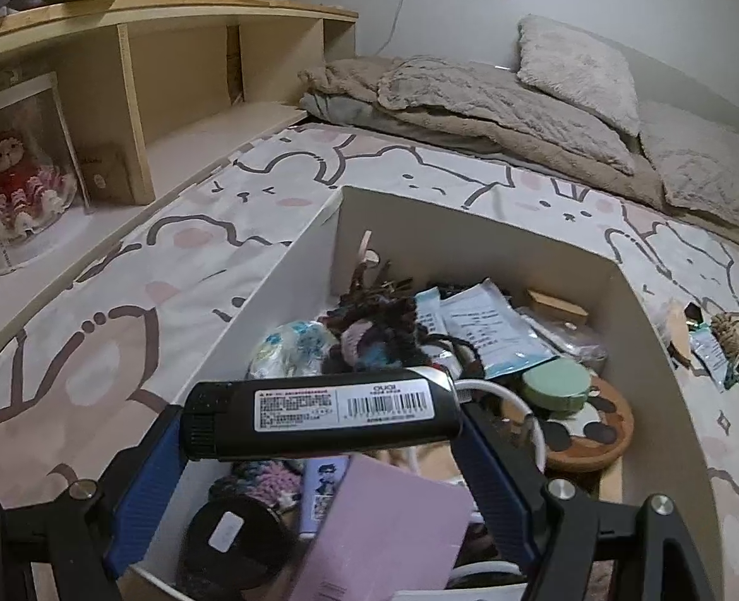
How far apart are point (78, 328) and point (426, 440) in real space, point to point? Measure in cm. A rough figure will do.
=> It comes to 32 centimetres.
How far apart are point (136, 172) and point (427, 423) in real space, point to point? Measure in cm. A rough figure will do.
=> It comes to 47 centimetres.
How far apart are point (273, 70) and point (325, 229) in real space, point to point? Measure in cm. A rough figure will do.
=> It comes to 87 centimetres.
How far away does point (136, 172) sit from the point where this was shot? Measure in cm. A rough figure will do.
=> Looks like 40 centimetres.
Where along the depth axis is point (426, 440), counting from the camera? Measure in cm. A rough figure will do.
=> Looks like 10 centimetres.
